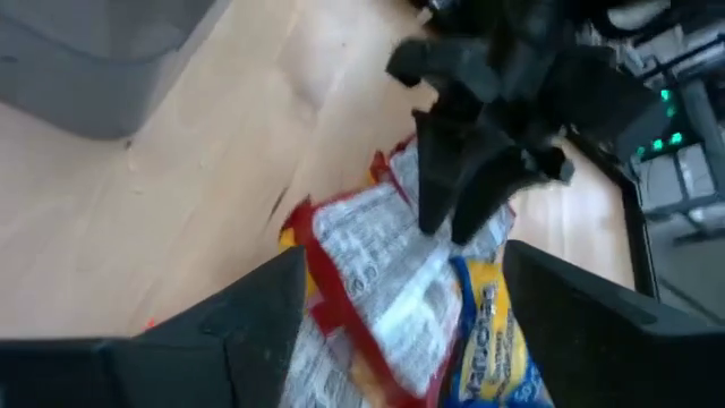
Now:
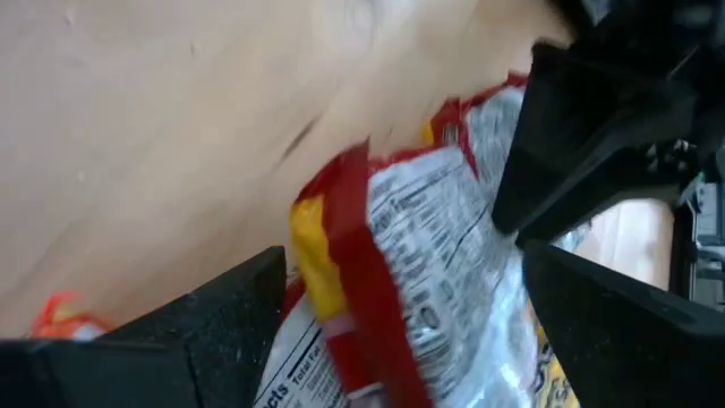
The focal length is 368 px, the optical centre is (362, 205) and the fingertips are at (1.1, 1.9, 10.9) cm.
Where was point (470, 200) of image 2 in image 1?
[399, 216]
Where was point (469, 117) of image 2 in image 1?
[392, 162]
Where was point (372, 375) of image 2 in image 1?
[338, 322]
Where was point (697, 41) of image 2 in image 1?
[484, 100]
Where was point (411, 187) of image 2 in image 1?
[344, 214]
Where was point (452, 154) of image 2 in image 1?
[382, 188]
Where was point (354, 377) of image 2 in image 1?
[328, 325]
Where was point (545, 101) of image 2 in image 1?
[431, 144]
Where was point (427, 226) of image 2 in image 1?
[357, 236]
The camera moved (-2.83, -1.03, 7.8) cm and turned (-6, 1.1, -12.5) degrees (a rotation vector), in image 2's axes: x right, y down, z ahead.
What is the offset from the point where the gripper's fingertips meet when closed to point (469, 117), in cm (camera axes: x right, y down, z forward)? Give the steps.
Match in image 1: (392, 162)
Lens distortion: small
Corrected for the turn = (392, 162) rotated by (6, -1.1, 12.5) degrees = (398, 130)
Disparity in x = 398 - 469 = -71 px
Pixels from centre = 398 - 362 = 36 px
Depth = (focal length * move right - pixels from centre * move ahead) / disparity = (368 * (-2.83) - 36 * 7.8) / (-71) = (-1041.44 - 280.8) / (-71) = -1322.24 / (-71) = 18.6 cm
Right of the camera = (x - centre x) * depth / focal length = (469 - 362) * 18.6 / 368 = 5.4 cm
Down from the camera = (y - centre y) * depth / focal length = (117 - 205) * 18.6 / 368 = -4.4 cm
Offset = (right, down, depth) - fingertips = (5.4, -4.4, 18.6) - (1.1, 1.9, 10.9) = (4.3, -6.3, 7.7) cm
Between the fingers? no
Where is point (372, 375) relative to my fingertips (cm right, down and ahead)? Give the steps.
Match in image 1: (338, 322)
Lens distortion: small
Corrected for the turn = (338, 322) rotated by (6, -1.1, 12.5) degrees = (312, 273)
Disparity in y = 273 - 375 = -102 px
Pixels from centre = 273 - 205 = 68 px
Depth = (focal length * move down - pixels from centre * move ahead) / disparity = (368 * (-1.03) - 68 * 7.8) / (-102) = (-379.04 - 530.4) / (-102) = -909.44 / (-102) = 8.9 cm
Right of the camera = (x - centre x) * depth / focal length = (372 - 362) * 8.9 / 368 = 0.2 cm
Down from the camera = (y - centre y) * depth / focal length = (375 - 205) * 8.9 / 368 = 4.1 cm
Offset = (right, down, depth) - fingertips = (0.2, 4.1, 8.9) - (1.1, 1.9, 10.9) = (-0.9, 2.2, -2.0) cm
Between the fingers? maybe
